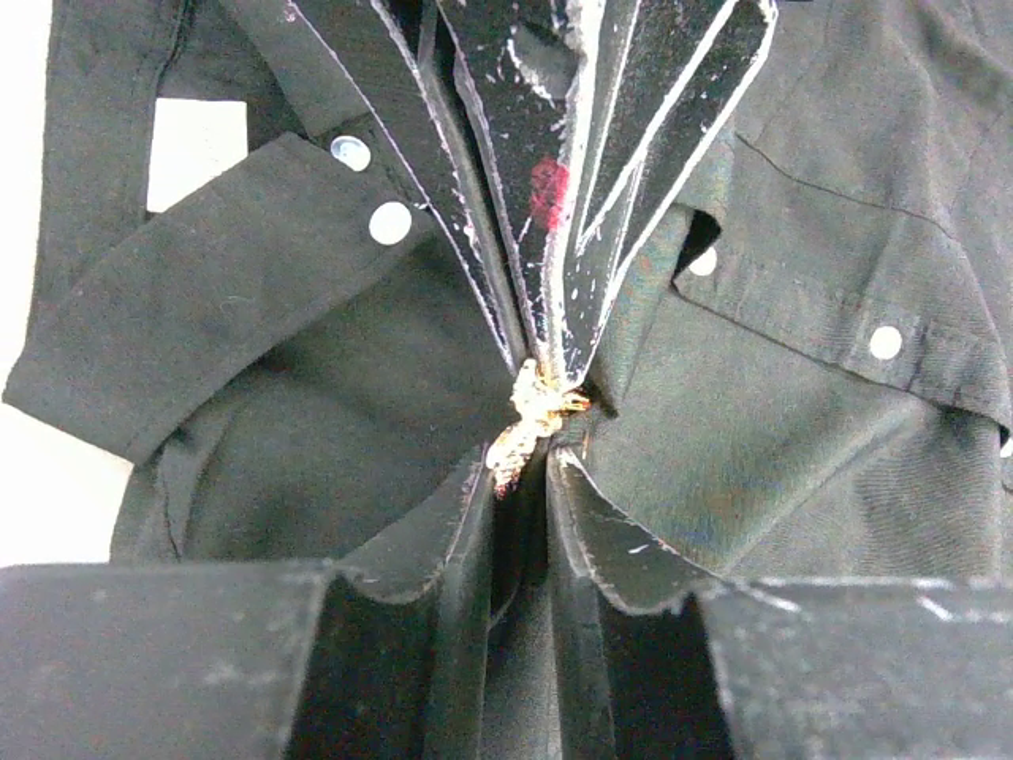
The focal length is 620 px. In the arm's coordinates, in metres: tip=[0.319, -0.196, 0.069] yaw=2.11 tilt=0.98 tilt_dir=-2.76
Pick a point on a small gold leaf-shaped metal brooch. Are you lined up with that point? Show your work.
Small gold leaf-shaped metal brooch: at (540, 404)
Where the gripper would land if it went straight down: (518, 460)
Gap right in the picture ≈ 0.000 m
Gap up in the picture ≈ 0.013 m
Picture right, in the arm's axes = (cos(yaw), sin(yaw)) = (cos(2.11), sin(2.11)) = (-0.513, 0.858)
Picture up, in the arm's axes = (-sin(yaw), cos(yaw)) = (-0.858, -0.513)
Move = gap right × picture right + gap up × picture up = 0.000 × (-0.513, 0.858) + 0.013 × (-0.858, -0.513) = (-0.011, -0.007) m
Target = tip + move = (0.319, -0.196) + (-0.011, -0.007) = (0.308, -0.203) m
Length of the move = √((-0.011)² + (-0.007)²) = 0.013 m
Lined up (within 0.02 m)? 0.013 < 0.02, so yes
